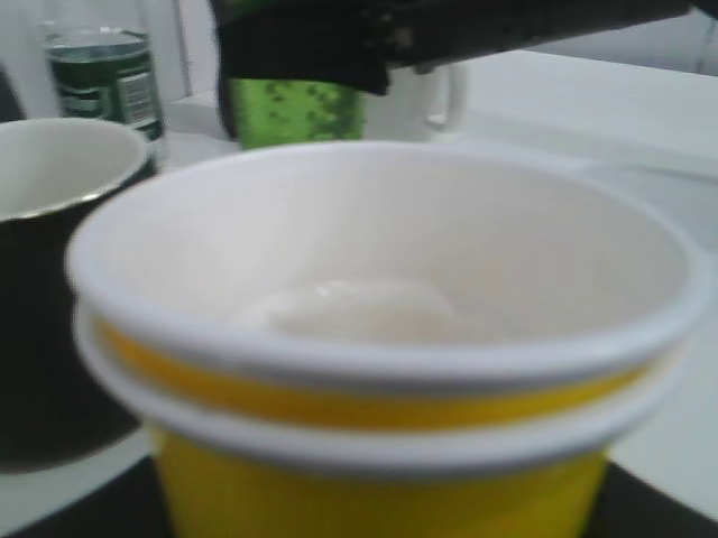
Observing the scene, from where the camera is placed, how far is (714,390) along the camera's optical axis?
0.202m

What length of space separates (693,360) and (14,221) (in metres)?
0.233

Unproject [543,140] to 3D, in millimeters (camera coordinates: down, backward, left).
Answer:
(-82, -412, -137)

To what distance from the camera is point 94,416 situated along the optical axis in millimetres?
171

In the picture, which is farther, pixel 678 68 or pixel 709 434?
pixel 678 68

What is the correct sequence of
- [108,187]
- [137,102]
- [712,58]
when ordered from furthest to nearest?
[712,58], [137,102], [108,187]

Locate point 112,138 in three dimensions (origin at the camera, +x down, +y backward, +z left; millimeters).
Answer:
(-39, -195, 86)

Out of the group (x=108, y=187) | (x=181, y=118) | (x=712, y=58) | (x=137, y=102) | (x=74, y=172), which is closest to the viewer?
(x=108, y=187)

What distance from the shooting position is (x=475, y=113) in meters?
0.461

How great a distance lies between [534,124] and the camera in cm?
44.0

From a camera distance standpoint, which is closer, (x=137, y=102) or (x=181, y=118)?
(x=137, y=102)

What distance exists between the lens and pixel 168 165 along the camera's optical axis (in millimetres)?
364

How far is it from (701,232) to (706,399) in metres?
0.135

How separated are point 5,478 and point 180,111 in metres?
0.337

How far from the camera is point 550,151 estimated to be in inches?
15.51

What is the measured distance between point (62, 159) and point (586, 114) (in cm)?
40.2

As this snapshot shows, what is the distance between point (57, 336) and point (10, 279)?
0.021m

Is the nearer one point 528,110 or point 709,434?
point 709,434

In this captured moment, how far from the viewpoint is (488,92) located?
0.512 metres

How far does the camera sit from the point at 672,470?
0.567 ft

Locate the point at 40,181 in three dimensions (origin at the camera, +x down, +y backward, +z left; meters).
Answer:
(-0.025, -0.201, 0.114)

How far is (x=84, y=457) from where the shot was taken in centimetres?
17.6

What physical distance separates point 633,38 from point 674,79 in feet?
0.362
